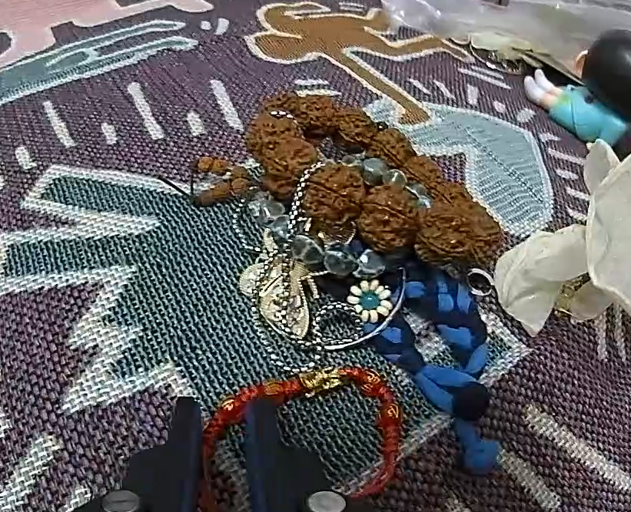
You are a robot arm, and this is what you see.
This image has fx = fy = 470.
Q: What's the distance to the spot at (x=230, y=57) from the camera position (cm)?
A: around 27.3 cm
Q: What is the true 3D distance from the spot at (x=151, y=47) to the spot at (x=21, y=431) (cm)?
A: around 25.2 cm
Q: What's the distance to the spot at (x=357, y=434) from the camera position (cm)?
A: around 12.7 cm
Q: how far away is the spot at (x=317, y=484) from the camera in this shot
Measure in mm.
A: around 85 mm
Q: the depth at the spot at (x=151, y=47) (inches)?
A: around 10.8 in
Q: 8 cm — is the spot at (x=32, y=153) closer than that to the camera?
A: no
